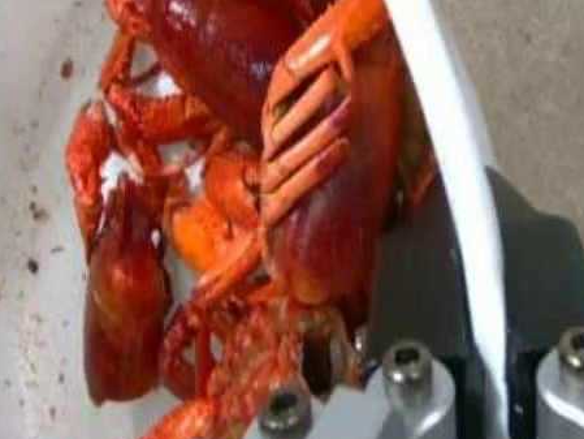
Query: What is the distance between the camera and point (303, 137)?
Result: 16.7 centimetres
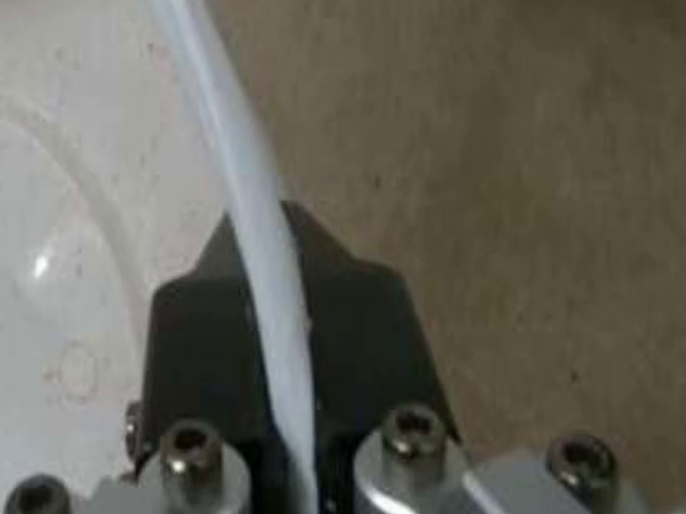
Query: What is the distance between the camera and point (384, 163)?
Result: 74.5 centimetres
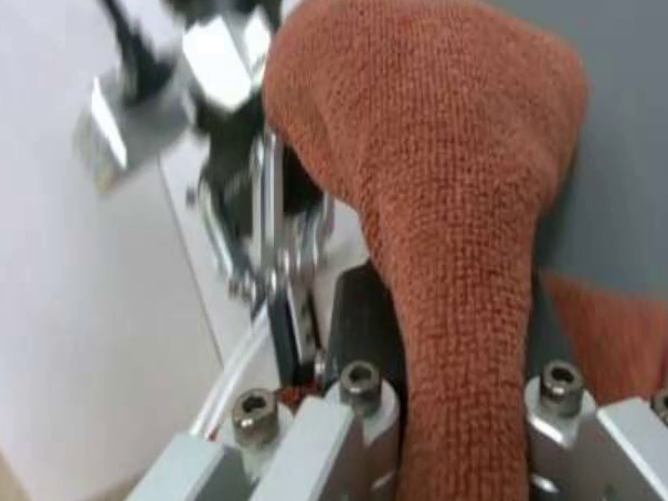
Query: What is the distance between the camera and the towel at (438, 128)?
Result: 11.5 centimetres
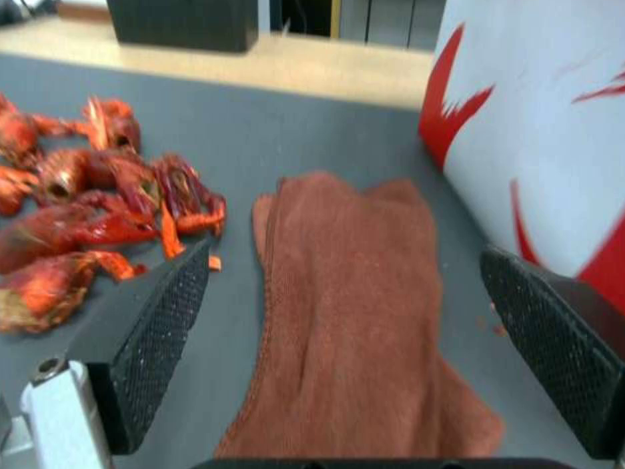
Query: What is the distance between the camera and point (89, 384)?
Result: 6.9 centimetres
